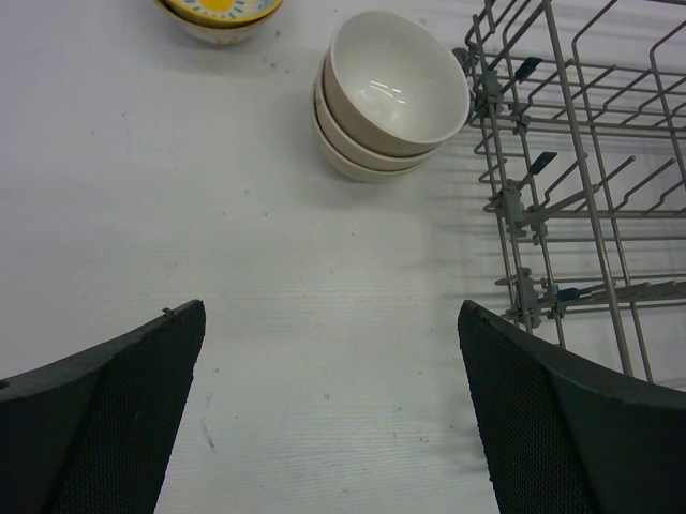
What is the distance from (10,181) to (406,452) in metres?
0.390

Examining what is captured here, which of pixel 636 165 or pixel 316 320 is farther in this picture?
pixel 636 165

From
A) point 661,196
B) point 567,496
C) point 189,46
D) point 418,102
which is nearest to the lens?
point 567,496

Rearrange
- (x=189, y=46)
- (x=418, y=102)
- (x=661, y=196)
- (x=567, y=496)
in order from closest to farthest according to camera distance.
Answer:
(x=567, y=496)
(x=418, y=102)
(x=189, y=46)
(x=661, y=196)

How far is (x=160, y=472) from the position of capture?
11.6 centimetres

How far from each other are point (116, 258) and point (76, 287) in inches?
1.40

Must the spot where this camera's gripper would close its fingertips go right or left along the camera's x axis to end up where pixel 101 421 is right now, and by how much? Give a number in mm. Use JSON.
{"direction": "left", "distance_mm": 45}

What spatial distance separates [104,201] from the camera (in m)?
0.340

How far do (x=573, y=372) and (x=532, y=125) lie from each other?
0.438m

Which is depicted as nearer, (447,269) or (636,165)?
(447,269)

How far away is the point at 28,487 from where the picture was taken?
6.9 centimetres

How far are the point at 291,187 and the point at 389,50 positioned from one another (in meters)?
0.142

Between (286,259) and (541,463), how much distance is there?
29.7 centimetres

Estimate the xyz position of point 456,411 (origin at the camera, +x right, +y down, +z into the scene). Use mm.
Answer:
(94, 135, 370)

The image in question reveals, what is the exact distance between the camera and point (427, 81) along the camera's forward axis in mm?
346

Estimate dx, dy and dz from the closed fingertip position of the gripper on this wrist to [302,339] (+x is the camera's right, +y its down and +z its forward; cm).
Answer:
(-3.2, 4.3, 20.5)

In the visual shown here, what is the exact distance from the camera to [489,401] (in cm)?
11.8

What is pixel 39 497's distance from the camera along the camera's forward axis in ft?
0.235

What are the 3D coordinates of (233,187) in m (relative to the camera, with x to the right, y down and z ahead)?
(-0.103, -0.064, 0.368)

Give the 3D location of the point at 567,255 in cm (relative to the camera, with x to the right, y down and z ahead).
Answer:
(22.5, -0.5, 42.9)

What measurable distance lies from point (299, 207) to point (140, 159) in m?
0.141

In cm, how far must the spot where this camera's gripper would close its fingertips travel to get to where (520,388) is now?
7.0

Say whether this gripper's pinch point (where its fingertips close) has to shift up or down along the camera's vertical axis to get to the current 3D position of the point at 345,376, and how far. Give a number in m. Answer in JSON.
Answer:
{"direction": "down", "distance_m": 0.074}

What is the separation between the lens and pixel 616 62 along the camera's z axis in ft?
1.666

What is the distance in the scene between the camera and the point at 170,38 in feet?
1.260

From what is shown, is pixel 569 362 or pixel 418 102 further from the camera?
pixel 418 102

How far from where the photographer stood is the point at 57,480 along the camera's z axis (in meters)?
0.075
